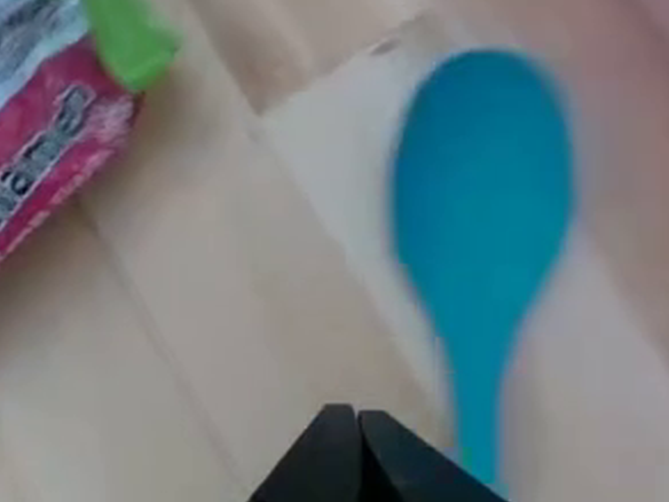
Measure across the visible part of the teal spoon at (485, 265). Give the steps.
Actual size ≈ 3.2 cm
Edge pixels: (394, 240), (544, 281)
Apparent size = √((544 - 394)² + (281 - 240)²) = 156 px
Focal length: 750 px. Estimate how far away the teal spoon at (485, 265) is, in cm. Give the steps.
Distance = focal length × actual size / apparent size = 750 × 3.2 / 156 = 15.4 cm
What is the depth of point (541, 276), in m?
0.155
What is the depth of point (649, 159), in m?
0.153
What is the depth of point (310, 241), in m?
0.162
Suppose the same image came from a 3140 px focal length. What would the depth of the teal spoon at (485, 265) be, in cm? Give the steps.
Distance = focal length × actual size / apparent size = 3140 × 3.2 / 156 = 64.4 cm
